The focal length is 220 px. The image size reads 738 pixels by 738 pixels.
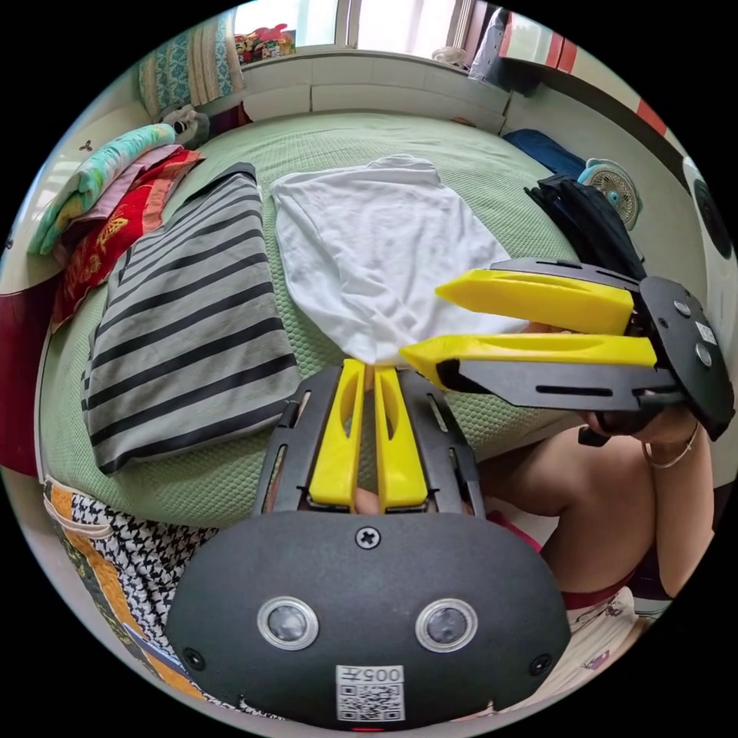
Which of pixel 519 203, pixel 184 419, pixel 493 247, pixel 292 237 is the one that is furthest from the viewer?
pixel 519 203

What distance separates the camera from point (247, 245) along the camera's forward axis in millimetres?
196

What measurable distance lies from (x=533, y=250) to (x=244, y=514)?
2.047 feet

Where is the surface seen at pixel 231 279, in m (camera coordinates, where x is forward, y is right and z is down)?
(0.190, -0.150, -0.101)

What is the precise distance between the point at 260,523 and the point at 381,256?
28.5 centimetres

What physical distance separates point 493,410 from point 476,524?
0.696ft

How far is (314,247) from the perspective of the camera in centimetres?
23.9

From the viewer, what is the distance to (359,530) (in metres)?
0.049

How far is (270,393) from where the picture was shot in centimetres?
19.3

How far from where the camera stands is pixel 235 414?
17.9 cm

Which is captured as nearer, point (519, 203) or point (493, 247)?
point (493, 247)

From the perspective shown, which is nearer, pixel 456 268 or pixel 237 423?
pixel 237 423

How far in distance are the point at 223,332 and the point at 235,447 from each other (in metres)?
0.120

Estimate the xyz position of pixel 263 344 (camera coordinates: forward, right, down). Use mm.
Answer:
(195, -106, -29)

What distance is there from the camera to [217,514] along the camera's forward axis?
18.6 cm

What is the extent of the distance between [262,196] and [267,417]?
403 millimetres

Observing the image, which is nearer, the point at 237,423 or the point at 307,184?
the point at 237,423

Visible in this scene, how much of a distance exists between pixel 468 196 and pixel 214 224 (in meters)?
0.468

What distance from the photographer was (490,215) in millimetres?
324

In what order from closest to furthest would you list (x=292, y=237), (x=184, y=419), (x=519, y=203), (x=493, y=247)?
1. (x=184, y=419)
2. (x=292, y=237)
3. (x=493, y=247)
4. (x=519, y=203)

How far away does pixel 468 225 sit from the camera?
0.297 metres

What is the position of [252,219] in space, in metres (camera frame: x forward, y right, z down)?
(0.201, -0.147, -0.190)

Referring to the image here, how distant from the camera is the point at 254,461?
0.629 ft
